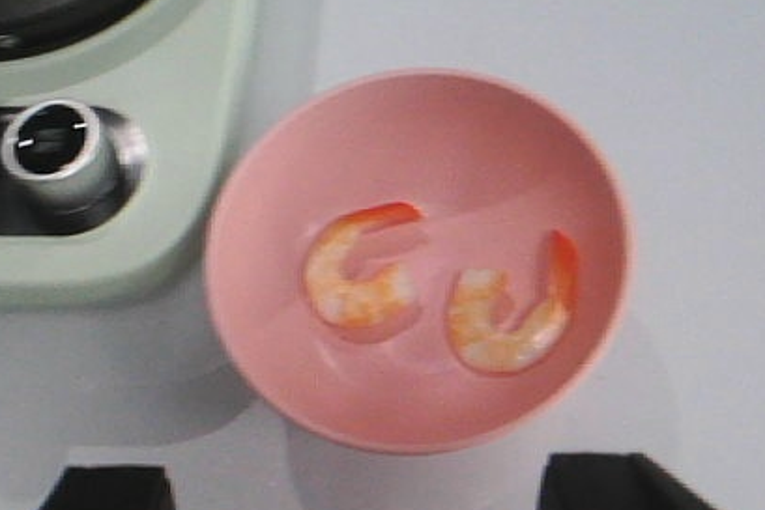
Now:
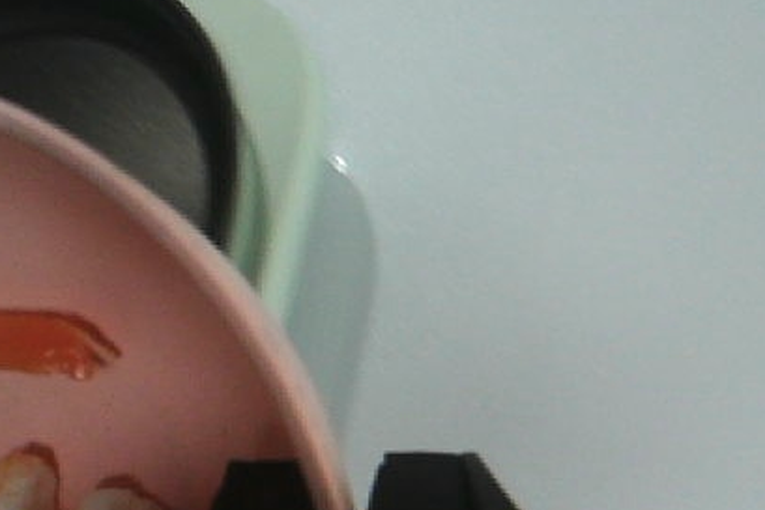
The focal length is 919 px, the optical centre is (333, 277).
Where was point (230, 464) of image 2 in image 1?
on the gripper
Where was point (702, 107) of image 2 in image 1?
out of view
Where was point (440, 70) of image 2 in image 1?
out of view
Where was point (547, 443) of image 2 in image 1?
[464, 36]
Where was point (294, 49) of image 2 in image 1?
out of view
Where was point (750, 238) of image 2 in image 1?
out of view
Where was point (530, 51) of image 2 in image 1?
out of view
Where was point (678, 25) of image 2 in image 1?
out of view
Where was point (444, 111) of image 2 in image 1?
out of view
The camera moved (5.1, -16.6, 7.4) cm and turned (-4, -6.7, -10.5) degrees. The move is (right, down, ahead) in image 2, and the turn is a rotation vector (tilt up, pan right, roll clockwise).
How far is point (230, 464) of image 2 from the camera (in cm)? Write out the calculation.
In image 1: it moves with the camera, so can't triangulate
Depth by eye ≈ 11.1 cm
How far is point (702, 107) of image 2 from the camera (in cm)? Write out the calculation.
In image 1: out of view, so can't triangulate
Depth by eye ≈ 33.3 cm
